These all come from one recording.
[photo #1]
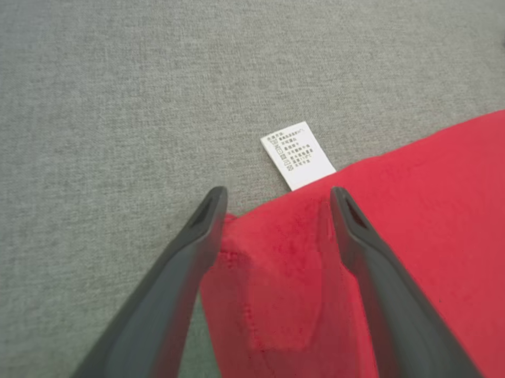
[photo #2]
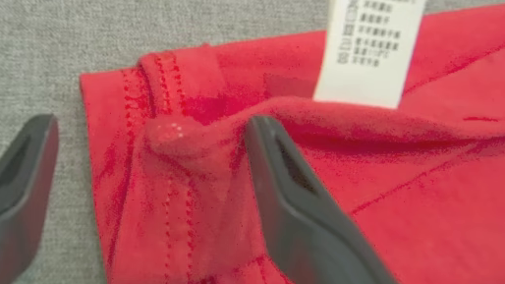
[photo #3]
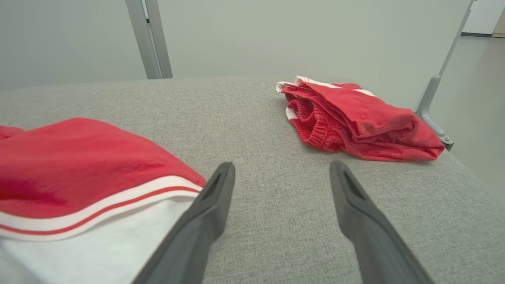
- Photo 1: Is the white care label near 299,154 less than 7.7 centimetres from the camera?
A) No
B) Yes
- A) No
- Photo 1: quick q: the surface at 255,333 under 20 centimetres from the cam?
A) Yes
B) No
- A) Yes
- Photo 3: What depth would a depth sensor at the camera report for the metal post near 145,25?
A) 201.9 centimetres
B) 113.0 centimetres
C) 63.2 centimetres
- C) 63.2 centimetres
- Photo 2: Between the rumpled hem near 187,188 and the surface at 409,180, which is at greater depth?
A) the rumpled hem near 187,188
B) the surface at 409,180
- B) the surface at 409,180
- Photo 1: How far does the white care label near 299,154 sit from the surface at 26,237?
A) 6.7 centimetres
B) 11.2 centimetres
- B) 11.2 centimetres
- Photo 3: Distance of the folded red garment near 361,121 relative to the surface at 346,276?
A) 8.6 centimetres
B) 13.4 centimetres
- B) 13.4 centimetres
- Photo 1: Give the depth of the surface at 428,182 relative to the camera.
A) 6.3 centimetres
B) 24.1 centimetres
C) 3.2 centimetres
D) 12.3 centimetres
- D) 12.3 centimetres
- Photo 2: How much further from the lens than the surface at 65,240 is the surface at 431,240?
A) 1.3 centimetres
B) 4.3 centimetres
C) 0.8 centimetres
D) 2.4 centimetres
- B) 4.3 centimetres
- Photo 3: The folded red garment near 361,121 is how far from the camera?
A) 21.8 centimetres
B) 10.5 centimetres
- A) 21.8 centimetres
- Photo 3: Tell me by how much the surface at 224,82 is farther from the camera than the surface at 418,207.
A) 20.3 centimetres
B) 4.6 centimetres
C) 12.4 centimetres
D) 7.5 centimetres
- A) 20.3 centimetres
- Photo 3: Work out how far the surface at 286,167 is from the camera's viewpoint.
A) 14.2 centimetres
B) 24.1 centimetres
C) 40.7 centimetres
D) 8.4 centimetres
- B) 24.1 centimetres
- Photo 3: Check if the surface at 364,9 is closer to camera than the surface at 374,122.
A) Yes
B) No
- B) No
